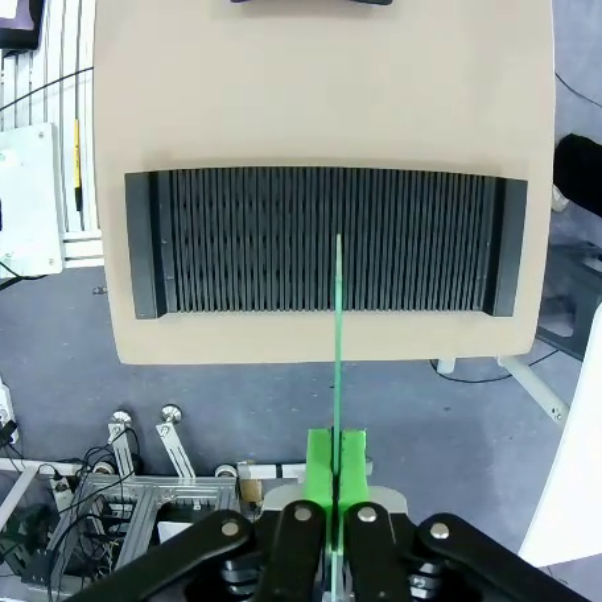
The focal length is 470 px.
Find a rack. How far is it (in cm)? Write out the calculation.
Pixel: (236, 238)
Endpoints: (325, 166), (326, 308)
Apparent size = √((326 − 325)² + (308 − 166)²) = 142 px
Real size ≈ 17.8 cm
Depth = focal length × real size / apparent size = 470 × 17.8 / 142 = 58.9 cm
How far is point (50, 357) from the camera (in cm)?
158.0
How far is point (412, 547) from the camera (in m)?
0.10
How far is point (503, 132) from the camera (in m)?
0.56
